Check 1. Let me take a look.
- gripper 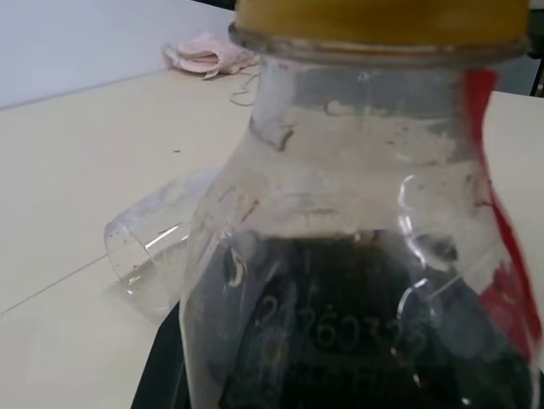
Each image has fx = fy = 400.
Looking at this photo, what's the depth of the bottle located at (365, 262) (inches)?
3.7 in or so.
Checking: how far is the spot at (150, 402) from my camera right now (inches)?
About 2.4 in.
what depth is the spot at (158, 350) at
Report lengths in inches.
Roughly 2.7 in.
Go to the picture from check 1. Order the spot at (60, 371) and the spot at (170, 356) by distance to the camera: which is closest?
The spot at (170, 356), I think.
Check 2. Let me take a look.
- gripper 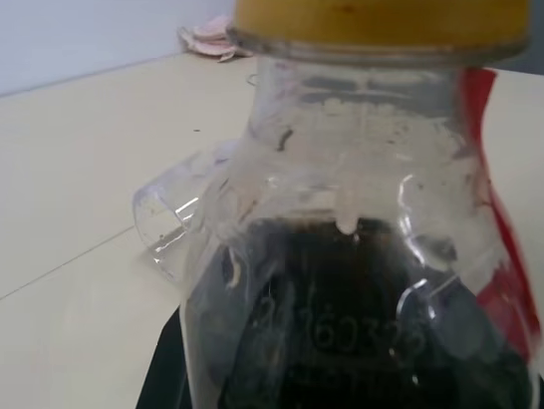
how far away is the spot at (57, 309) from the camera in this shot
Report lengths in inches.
Somewhere near 8.4 in.
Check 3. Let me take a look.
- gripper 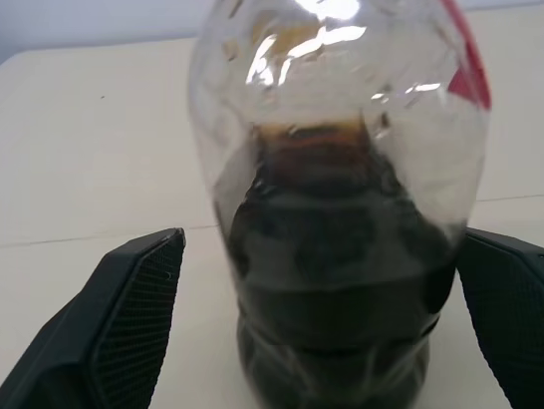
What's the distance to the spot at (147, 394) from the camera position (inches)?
The spot at (147, 394) sits about 2.8 in away.
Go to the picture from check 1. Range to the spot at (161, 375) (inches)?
About 2.5 in.
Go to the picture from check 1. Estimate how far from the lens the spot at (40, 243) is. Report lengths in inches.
I'd estimate 11.0 in.
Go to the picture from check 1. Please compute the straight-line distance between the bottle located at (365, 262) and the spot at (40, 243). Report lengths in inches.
It's about 10.3 in.
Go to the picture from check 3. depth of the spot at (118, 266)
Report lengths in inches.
The depth is 2.9 in.
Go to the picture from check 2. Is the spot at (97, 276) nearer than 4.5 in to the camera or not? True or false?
false
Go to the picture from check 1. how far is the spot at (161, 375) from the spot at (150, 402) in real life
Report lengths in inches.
0.2 in or so.
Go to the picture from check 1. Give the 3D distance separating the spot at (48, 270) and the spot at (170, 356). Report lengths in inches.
Just about 8.9 in.
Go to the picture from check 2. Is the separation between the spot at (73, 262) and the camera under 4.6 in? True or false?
false
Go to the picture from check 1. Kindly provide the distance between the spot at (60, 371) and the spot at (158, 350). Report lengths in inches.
Straight line: 6.2 in.
